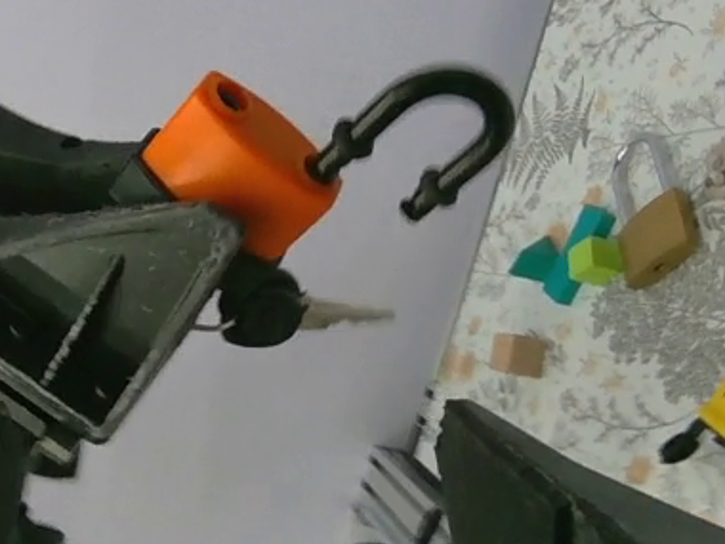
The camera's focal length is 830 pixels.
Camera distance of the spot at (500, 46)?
approximately 898 millimeters
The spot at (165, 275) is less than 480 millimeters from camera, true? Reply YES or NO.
YES
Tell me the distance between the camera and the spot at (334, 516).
approximately 918 millimeters
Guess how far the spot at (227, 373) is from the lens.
approximately 855 millimeters
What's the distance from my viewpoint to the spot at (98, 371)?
approximately 224 millimeters
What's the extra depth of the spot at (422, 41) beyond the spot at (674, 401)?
approximately 329 millimeters
